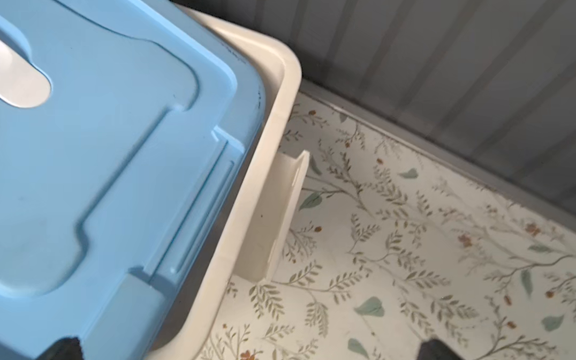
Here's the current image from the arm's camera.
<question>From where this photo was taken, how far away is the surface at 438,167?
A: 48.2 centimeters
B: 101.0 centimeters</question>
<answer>A</answer>
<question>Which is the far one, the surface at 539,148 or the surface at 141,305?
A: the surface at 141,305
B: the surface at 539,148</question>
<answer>B</answer>
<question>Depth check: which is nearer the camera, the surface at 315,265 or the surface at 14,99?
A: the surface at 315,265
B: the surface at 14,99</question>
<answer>B</answer>
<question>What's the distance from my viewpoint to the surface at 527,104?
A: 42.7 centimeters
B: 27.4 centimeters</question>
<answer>A</answer>
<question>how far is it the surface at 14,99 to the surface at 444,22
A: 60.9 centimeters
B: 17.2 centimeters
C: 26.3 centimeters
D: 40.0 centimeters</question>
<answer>D</answer>
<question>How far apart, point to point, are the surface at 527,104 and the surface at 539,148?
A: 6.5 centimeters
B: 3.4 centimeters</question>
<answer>A</answer>
